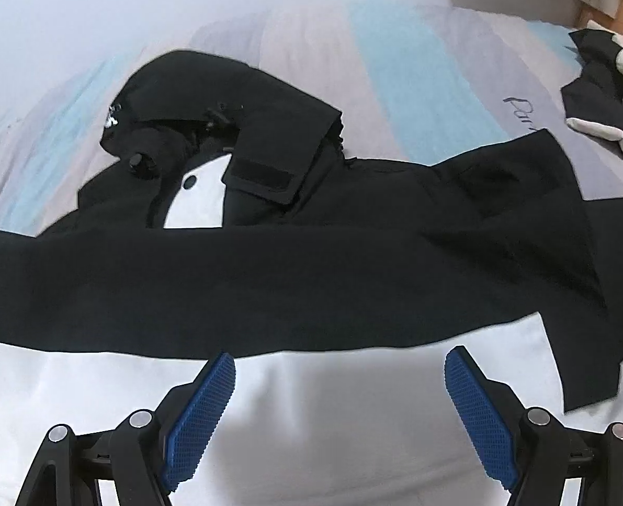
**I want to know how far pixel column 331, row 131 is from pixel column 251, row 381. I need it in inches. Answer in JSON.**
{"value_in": 7.1}

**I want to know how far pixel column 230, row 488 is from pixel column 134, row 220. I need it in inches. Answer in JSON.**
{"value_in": 7.9}

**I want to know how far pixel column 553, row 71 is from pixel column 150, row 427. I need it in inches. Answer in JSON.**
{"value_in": 26.1}

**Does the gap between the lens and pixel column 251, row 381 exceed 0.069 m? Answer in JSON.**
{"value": true}

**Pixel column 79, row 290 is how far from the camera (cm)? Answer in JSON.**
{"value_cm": 20.7}

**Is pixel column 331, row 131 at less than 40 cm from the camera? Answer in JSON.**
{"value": true}

